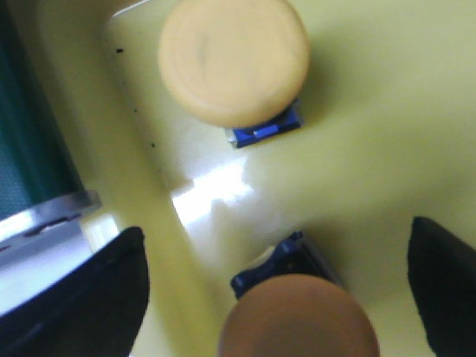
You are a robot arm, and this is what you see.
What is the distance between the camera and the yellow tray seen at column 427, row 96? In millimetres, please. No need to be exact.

The estimated depth of the yellow tray seen at column 427, row 96 from the camera is 179 millimeters.

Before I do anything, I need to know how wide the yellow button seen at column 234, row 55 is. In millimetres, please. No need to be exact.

For the yellow button seen at column 234, row 55, the width is 35 millimeters.

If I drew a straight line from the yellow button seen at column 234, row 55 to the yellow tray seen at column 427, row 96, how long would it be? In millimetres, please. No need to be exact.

The actual distance between the yellow button seen at column 234, row 55 and the yellow tray seen at column 427, row 96 is close to 107 millimeters.

